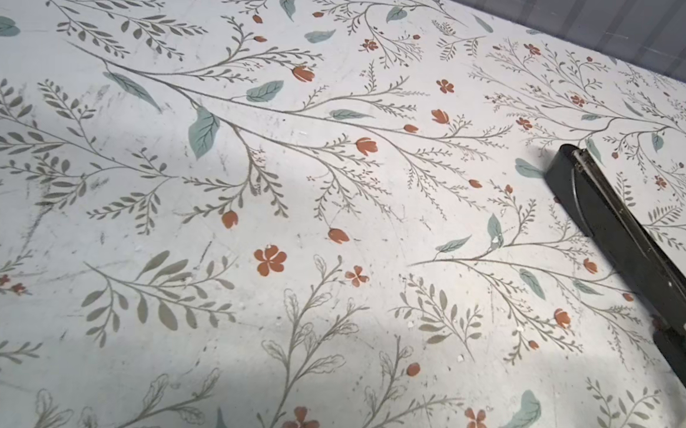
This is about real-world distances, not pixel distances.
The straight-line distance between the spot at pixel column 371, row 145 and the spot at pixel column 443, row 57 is 140 mm.
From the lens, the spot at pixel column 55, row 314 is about 189 mm away.
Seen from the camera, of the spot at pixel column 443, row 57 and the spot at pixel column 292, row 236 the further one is the spot at pixel column 443, row 57.
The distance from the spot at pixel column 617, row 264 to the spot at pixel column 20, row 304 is 332 mm.
